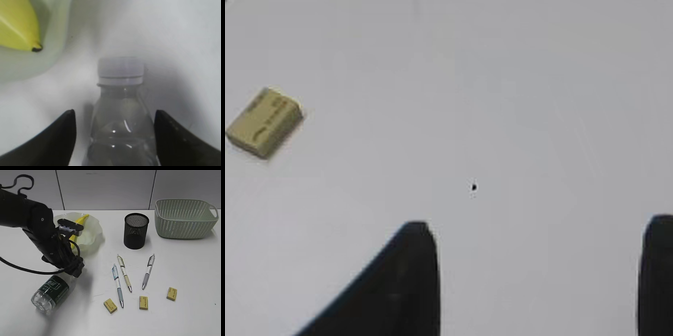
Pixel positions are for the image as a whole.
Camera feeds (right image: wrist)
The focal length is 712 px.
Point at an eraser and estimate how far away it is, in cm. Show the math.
Position in the image: (264, 124)
Opposite edges: (243, 148), (288, 97)
Size in the image = √((288 - 243)² + (148 - 97)²) = 68 px
True size ≈ 3.3 cm
Distance = focal length × true size / size in the image = 712 × 3.3 / 68 = 34.6 cm
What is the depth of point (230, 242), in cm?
33.0
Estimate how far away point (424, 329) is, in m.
0.10
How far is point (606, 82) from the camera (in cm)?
39.7
